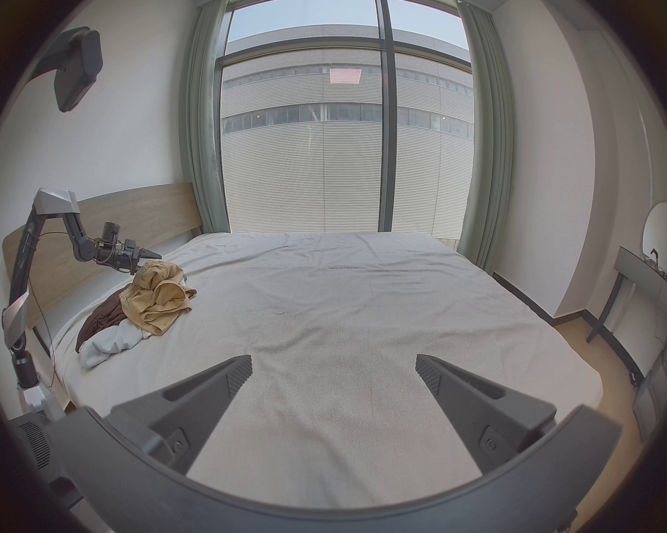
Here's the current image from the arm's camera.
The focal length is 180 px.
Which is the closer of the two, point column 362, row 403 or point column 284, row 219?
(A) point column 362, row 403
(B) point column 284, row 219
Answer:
A
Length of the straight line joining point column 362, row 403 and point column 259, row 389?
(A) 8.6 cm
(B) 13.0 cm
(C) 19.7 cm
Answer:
C
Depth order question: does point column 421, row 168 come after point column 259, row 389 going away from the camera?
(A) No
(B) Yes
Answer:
B
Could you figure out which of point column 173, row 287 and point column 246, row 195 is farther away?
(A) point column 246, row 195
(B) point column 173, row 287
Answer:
A
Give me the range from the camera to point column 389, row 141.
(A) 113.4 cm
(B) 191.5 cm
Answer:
A
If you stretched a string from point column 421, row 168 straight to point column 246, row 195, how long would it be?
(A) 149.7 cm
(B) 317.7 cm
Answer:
A
